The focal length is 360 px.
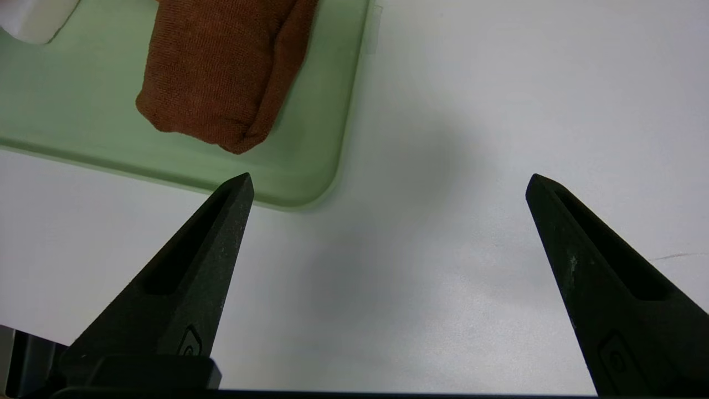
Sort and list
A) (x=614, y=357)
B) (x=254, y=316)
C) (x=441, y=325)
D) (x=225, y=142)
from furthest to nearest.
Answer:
(x=254, y=316) → (x=441, y=325) → (x=225, y=142) → (x=614, y=357)

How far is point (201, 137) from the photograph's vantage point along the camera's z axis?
0.645 ft

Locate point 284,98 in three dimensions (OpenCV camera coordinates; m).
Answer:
(-0.048, -0.068, 0.238)

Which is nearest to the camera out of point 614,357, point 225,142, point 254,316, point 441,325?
point 614,357

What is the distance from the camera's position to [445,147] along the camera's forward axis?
22.3 centimetres

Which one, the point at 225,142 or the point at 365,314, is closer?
the point at 225,142

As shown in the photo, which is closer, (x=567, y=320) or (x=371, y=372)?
(x=567, y=320)

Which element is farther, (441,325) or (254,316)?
(254,316)

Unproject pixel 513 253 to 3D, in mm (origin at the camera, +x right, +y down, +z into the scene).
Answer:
(94, 31, 217)

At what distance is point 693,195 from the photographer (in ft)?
0.656

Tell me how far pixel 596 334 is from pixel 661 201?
6.98 inches

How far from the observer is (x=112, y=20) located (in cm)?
25.9

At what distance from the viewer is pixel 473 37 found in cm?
21.9

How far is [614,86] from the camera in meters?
0.206

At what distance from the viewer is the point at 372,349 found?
233mm

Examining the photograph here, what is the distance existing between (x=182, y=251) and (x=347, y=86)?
6.83 inches

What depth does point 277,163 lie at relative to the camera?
9.47 inches

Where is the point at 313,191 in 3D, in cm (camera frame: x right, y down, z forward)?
(-2.9, -0.7, 23.7)

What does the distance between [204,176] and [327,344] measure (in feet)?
0.468

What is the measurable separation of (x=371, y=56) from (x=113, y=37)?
0.628ft

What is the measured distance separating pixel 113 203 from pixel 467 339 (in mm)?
266

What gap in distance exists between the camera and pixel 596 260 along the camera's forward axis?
7.7 centimetres

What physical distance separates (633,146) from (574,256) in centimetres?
16.7
